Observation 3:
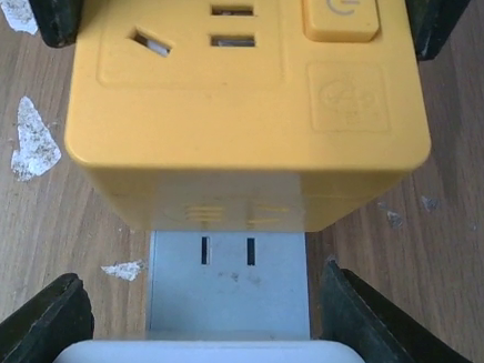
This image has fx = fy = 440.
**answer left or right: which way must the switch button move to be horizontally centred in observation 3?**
Left

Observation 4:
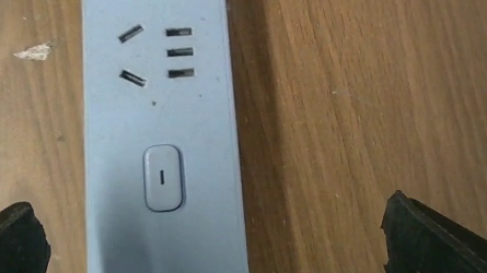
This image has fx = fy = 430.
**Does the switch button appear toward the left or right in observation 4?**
Left

